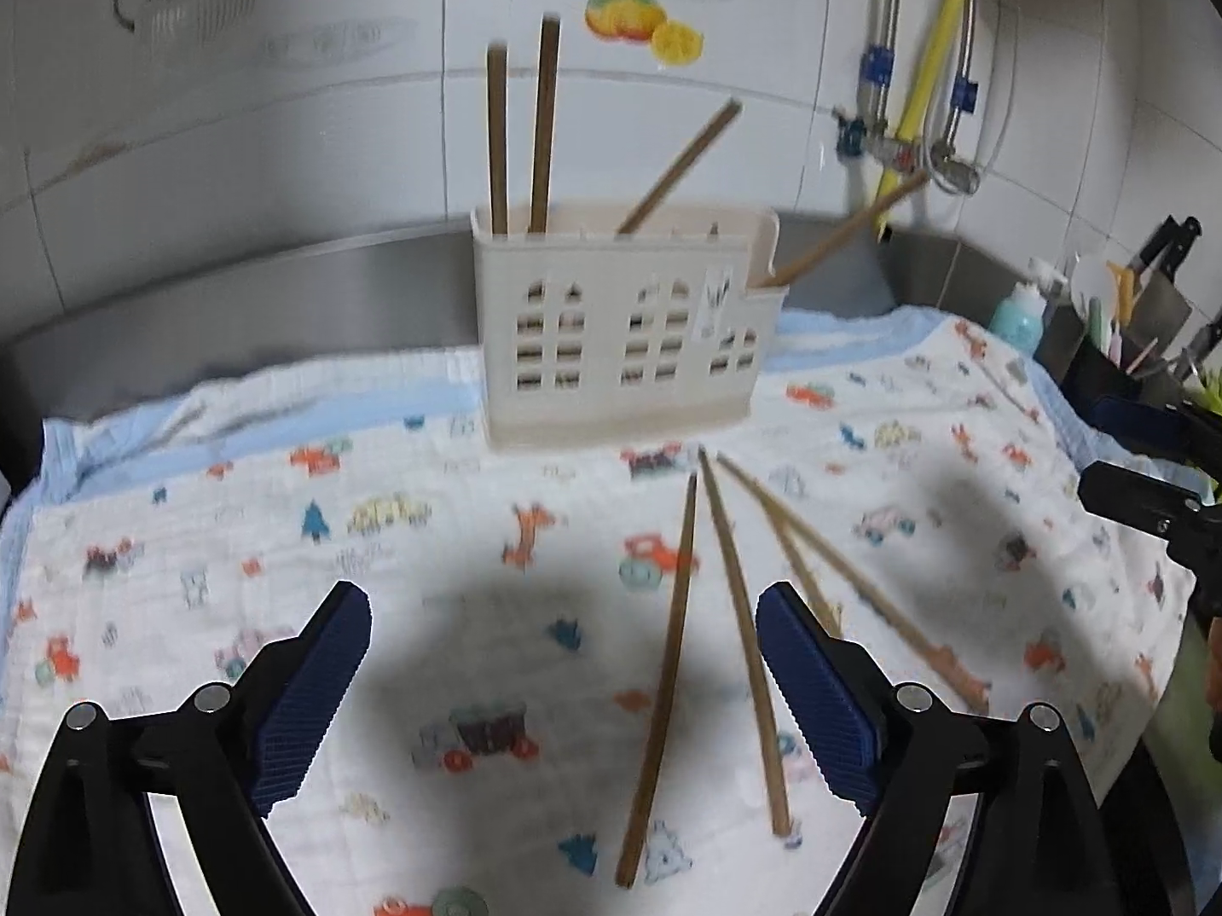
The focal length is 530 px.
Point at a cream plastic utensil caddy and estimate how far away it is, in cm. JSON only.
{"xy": [607, 337], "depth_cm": 28.8}
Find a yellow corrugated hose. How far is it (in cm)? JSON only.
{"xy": [910, 125], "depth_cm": 38.2}
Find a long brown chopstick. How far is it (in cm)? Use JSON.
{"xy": [778, 802], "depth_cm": 17.4}
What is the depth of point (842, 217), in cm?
46.0
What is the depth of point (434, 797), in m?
0.177
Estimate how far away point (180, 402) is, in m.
0.313
